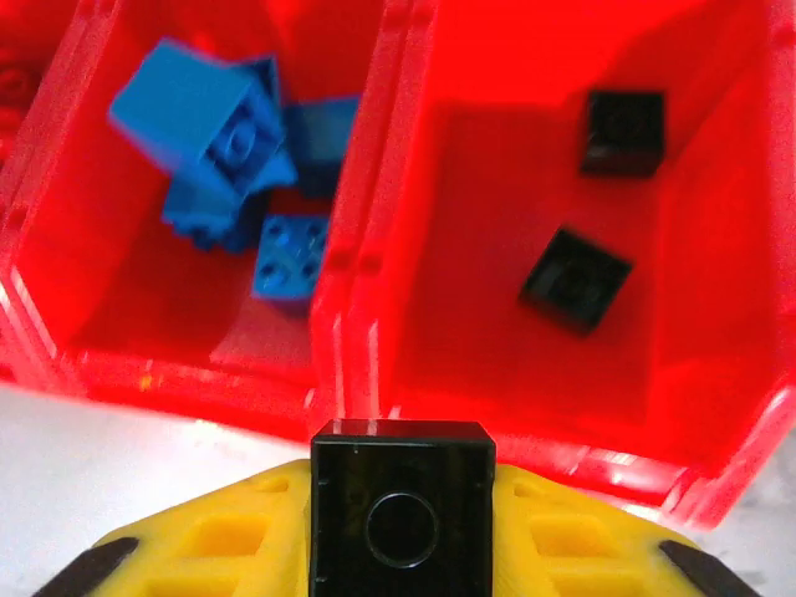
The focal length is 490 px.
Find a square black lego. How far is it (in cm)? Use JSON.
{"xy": [626, 143], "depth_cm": 20.1}
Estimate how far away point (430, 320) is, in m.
0.211
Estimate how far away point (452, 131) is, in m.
0.231
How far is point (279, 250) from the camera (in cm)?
18.6
